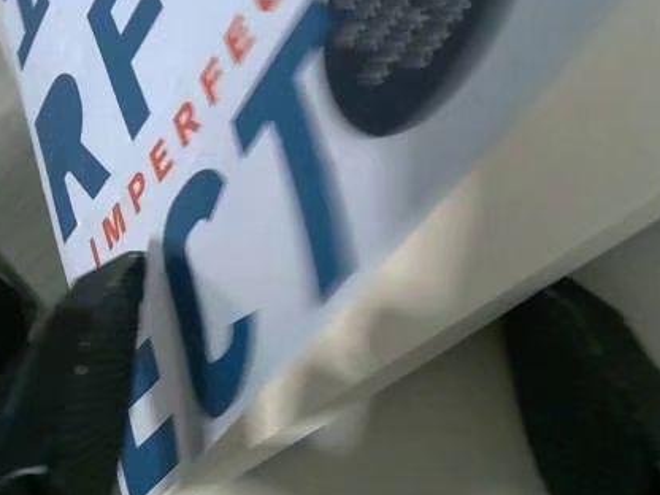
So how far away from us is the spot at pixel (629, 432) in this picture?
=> The depth is 3 in.
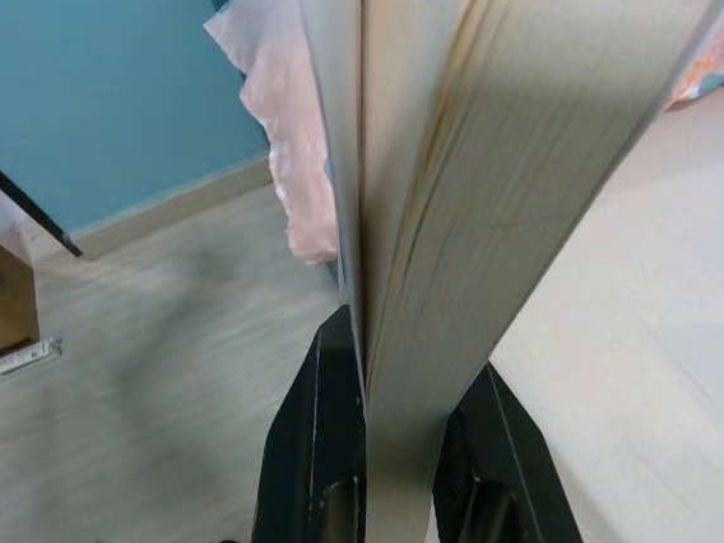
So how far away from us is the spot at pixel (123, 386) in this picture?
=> The depth is 34 in.
